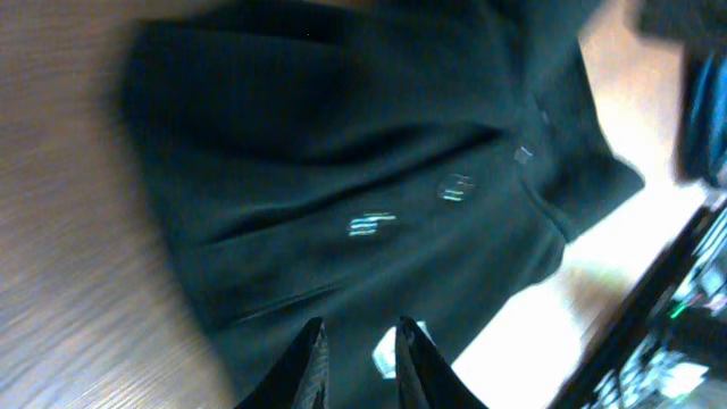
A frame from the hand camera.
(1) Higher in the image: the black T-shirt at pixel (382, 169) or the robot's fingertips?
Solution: The black T-shirt at pixel (382, 169).
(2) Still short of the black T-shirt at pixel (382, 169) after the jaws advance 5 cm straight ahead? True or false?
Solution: True.
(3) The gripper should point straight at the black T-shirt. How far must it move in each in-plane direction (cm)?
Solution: Right: 1.0 cm, up: 0.3 cm.
